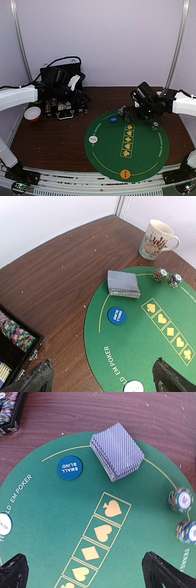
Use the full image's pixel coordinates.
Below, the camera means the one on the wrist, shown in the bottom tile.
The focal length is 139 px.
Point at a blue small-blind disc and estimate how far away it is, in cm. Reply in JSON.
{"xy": [70, 468], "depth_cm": 26.3}
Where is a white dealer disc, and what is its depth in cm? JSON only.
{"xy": [3, 523], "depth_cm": 26.1}
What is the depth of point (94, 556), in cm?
22.9
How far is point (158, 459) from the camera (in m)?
0.248
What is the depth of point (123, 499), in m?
0.242
